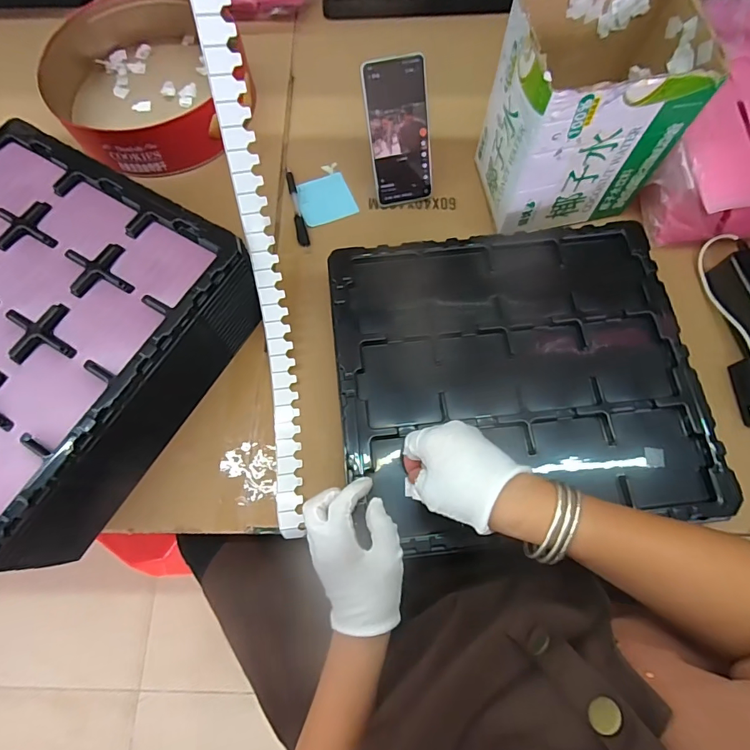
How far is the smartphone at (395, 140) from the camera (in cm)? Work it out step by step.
Edge pixels: (390, 58), (409, 203)
Actual size across the view: about 18.8 cm
Apparent size = sqrt((409 - 390)^2 + (203 - 58)^2) = 146 px
Focal length: about 430 px
Distance from the camera = focal length * actual size / apparent size = 430 * 18.8 / 146 = 55.4 cm
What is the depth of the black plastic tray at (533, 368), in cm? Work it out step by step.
Edge pixels: (340, 412), (697, 375)
Actual size across the view: about 38.4 cm
Apparent size = sqrt((697 - 340)^2 + (412 - 375)^2) = 359 px
Distance from the camera = focal length * actual size / apparent size = 430 * 38.4 / 359 = 46.0 cm
